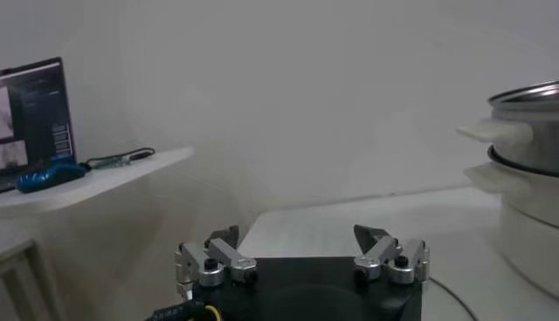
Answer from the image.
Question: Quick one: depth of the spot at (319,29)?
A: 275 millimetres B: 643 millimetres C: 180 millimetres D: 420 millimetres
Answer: B: 643 millimetres

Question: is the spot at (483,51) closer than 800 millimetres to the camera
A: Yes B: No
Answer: A: Yes

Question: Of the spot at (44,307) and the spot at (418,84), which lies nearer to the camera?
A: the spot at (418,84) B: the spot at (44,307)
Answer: A: the spot at (418,84)

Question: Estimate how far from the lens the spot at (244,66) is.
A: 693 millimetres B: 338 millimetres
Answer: A: 693 millimetres

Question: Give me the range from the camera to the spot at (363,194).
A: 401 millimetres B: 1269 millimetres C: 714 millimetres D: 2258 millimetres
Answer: C: 714 millimetres

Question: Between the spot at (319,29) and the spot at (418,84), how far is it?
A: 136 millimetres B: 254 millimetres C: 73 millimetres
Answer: B: 254 millimetres

